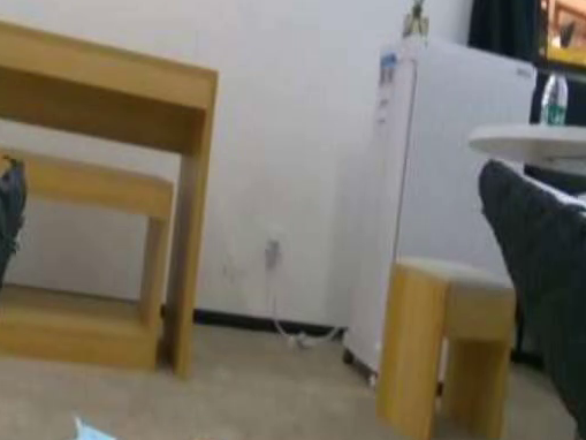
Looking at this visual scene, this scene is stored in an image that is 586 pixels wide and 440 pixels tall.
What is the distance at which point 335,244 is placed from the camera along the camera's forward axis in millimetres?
2637

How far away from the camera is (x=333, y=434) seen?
1.67 meters

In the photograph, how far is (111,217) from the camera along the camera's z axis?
2212 millimetres

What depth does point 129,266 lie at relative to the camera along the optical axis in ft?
7.40

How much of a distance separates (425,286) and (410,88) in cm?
58.7

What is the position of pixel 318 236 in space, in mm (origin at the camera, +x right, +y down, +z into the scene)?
(102, 56, 2601)

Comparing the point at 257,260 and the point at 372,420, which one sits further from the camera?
the point at 257,260

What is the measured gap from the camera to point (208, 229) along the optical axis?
7.879 feet

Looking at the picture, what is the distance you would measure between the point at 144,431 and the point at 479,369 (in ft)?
3.70

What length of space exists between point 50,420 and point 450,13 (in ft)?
7.54

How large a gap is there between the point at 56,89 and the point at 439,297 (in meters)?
1.31

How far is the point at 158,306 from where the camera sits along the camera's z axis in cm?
177.3

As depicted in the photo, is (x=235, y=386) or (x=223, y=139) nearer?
(x=235, y=386)

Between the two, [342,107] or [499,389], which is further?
[342,107]

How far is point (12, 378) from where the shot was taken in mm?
1458

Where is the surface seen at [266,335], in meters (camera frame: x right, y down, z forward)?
(-0.127, 0.378, 2.454)

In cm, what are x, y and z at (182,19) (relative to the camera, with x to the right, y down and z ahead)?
(-47.2, -63.7, 228.5)

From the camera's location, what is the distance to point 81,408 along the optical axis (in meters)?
1.41

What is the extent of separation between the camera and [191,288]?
5.764 ft

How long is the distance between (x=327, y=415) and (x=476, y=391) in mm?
517

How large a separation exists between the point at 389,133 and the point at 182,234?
85.2 cm
